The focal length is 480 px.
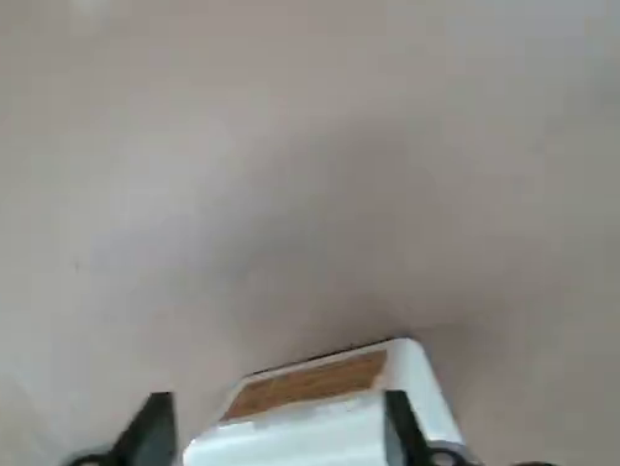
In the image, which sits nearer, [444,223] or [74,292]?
[444,223]

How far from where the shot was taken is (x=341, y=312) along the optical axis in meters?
0.458

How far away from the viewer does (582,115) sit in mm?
352

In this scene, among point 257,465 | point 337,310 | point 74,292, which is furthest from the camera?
point 74,292

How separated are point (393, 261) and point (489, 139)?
131mm

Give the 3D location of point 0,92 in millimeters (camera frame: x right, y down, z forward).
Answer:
(-309, -141, 474)

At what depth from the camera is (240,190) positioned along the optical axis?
44.3 cm

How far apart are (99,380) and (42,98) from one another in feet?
1.067

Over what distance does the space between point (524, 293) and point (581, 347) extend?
0.229 feet

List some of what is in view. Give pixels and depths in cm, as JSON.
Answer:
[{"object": "box", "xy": [308, 450], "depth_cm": 35.4}]

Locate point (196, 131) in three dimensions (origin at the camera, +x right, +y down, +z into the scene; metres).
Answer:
(-0.102, -0.092, 0.434)

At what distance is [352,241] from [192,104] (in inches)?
7.44

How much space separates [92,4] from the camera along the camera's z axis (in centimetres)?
42.0

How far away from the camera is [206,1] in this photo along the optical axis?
0.394 metres

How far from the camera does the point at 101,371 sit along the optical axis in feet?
1.849

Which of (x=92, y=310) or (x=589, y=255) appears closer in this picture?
(x=589, y=255)

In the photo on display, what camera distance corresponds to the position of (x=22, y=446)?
648mm

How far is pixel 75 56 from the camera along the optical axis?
1.444ft
